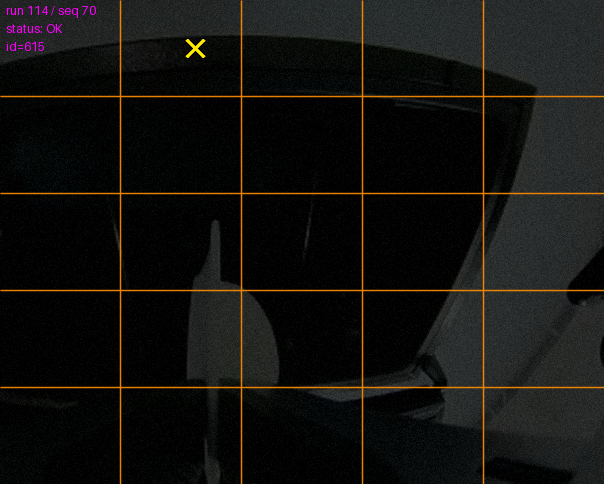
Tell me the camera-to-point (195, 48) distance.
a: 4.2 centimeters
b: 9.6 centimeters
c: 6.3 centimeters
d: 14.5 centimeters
d: 14.5 centimeters
